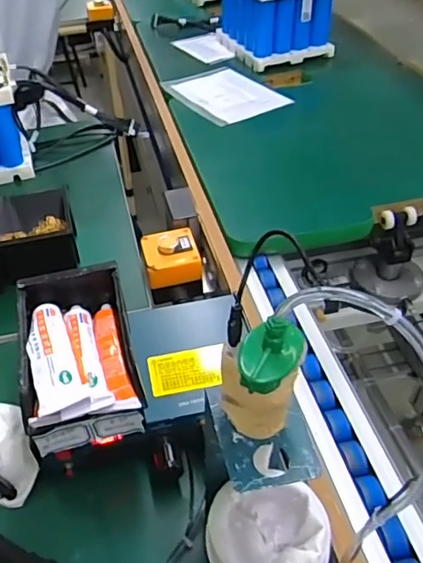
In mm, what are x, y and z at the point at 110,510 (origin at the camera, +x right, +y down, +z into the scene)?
(-96, 217, 495)

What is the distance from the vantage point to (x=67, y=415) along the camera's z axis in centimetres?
42.3

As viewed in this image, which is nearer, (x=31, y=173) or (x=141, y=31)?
(x=31, y=173)

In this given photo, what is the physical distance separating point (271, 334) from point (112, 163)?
0.800 m

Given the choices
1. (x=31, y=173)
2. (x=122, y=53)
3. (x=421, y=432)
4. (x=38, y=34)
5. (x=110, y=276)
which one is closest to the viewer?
(x=110, y=276)

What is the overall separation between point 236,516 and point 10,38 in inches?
39.62

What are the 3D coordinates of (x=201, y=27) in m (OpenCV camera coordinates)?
(-0.027, -0.609, 1.316)

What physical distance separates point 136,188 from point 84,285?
4.606 ft

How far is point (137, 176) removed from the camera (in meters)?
1.872

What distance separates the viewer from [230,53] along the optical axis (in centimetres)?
118.6

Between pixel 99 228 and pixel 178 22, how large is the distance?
0.636 meters

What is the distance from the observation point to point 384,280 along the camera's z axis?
804mm

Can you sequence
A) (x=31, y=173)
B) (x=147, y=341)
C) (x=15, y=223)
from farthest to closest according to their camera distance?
(x=31, y=173), (x=15, y=223), (x=147, y=341)

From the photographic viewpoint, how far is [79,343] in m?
0.478

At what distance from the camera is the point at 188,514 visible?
1.582ft

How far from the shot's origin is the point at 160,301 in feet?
2.320

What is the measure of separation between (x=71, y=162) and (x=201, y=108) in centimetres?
26.4

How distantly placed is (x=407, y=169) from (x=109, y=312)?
80.2cm

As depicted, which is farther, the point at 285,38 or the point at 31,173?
the point at 285,38

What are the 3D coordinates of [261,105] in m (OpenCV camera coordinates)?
(0.085, -0.312, 0.978)

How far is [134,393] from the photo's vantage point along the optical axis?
45.3cm

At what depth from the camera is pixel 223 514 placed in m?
0.395

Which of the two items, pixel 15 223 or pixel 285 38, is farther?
pixel 285 38
